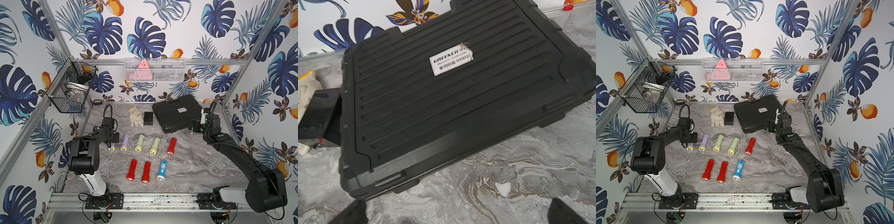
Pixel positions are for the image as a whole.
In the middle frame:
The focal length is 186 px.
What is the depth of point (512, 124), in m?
0.236
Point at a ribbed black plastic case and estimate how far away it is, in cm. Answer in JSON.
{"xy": [460, 114], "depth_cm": 24.2}
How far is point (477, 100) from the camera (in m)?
0.246
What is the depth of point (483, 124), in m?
0.231
